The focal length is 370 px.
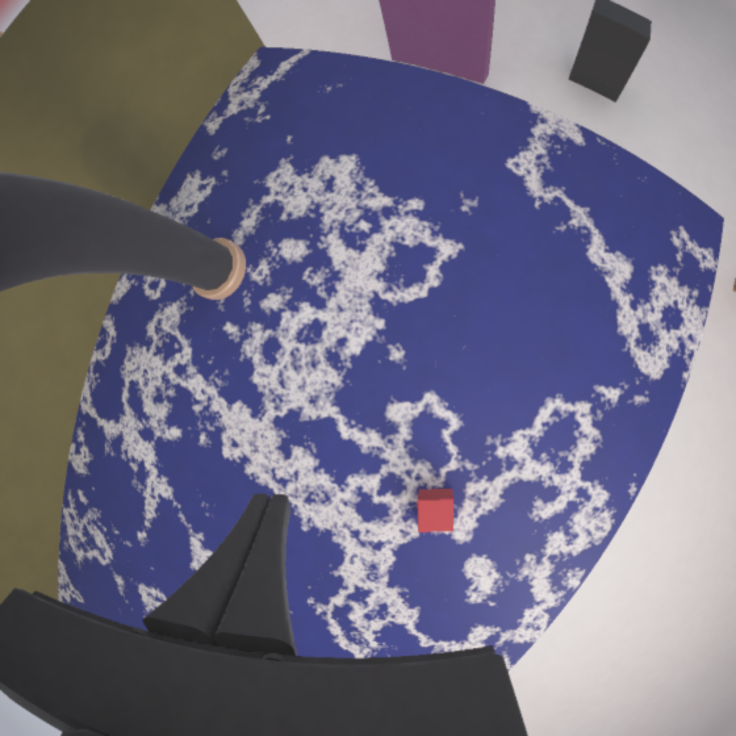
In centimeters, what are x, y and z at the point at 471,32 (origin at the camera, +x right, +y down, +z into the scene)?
(36.7, -119.3, 88.8)

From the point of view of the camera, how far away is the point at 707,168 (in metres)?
0.949

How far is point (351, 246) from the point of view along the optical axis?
1.525ft

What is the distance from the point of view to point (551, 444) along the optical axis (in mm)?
412

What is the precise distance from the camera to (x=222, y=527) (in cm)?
49.4

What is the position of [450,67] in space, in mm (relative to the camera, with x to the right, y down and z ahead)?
(335, -1226, 1130)

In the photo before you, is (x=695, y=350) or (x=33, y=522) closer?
(x=695, y=350)

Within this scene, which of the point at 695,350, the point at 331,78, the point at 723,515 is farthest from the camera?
the point at 723,515

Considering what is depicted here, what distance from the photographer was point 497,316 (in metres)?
0.429

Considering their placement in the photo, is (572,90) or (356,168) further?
(572,90)

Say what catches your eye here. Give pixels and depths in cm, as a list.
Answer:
- block [435, 510]: 39.6 cm

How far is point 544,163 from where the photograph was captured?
41.7 cm

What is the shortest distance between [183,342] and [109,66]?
0.447m

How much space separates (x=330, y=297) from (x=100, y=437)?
0.502 m

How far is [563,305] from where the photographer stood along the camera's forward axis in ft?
1.353

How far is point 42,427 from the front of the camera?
1.591 feet

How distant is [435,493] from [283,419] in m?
0.218

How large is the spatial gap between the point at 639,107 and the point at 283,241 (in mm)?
1709
